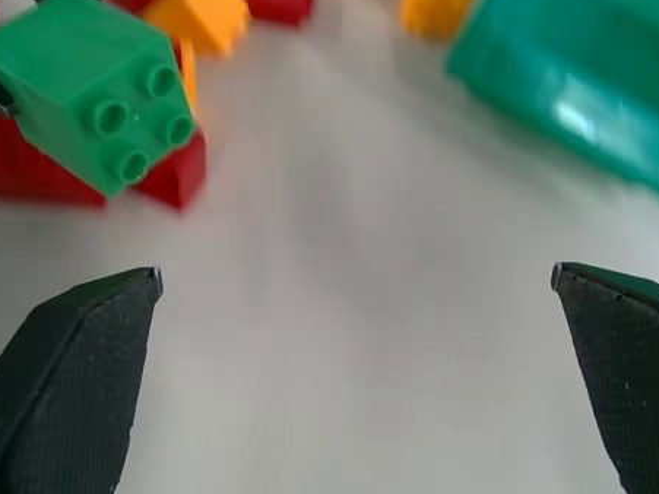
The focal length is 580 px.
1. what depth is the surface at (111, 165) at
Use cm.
Approximately 15cm.
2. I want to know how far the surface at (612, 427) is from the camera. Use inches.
The camera is 3in from the surface at (612, 427).
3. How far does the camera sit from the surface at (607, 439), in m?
Close to 0.09m.
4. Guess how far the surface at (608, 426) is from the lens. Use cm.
Somewhere near 9cm.
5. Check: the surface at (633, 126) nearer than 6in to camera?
Nope
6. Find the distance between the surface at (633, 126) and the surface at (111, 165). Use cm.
It comes to 20cm.
